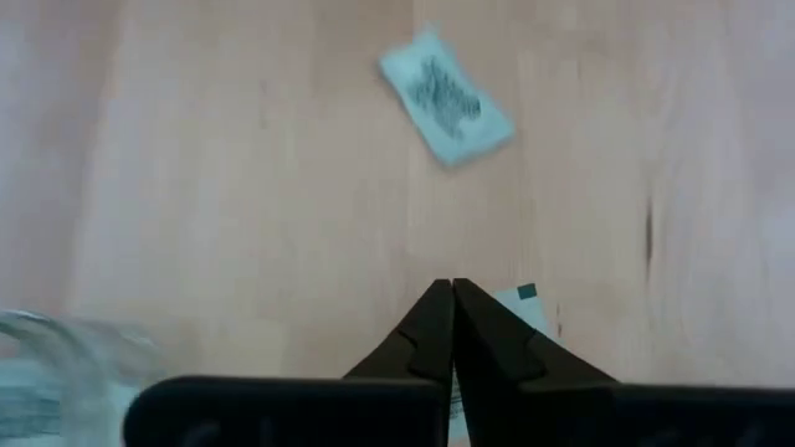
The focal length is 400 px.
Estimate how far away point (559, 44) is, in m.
0.179
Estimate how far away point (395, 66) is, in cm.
17.7
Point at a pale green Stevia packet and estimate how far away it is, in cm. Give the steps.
Location: (462, 123)
Edge pixels: (402, 48), (484, 152)
Size in pixels = √((484 - 402)² + (152 - 48)²) = 132 px
Real size ≈ 6.0 cm
Distance = focal length × real size / size in pixels = 400 × 6.0 / 132 = 18.2 cm
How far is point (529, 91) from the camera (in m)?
0.175
